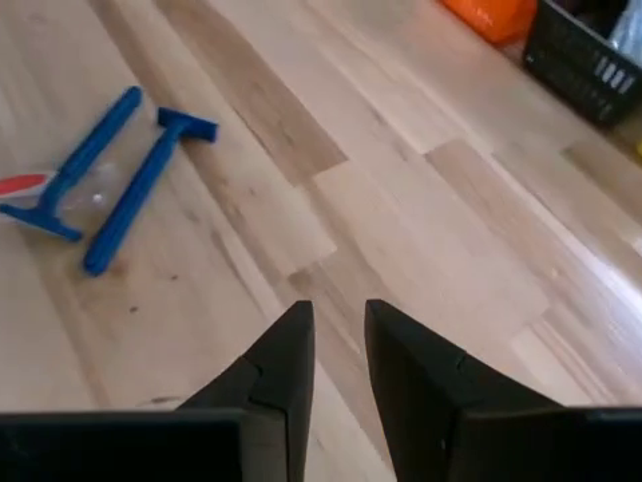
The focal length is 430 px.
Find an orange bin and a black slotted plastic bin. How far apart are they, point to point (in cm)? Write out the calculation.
Orange bin: pixel (499, 19), depth ≈ 33.5 cm
Black slotted plastic bin: pixel (573, 60), depth ≈ 30.1 cm
Offset across the image ≈ 5.9 cm
Depth offset = 33.5 − 30.1 = 3.4 cm
Straight-line distance = √(offset across the image² + depth offset²) = √(5.9² + 3.4²) = 6.8 cm
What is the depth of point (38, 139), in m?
0.257
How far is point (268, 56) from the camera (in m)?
0.319
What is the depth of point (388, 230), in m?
0.249
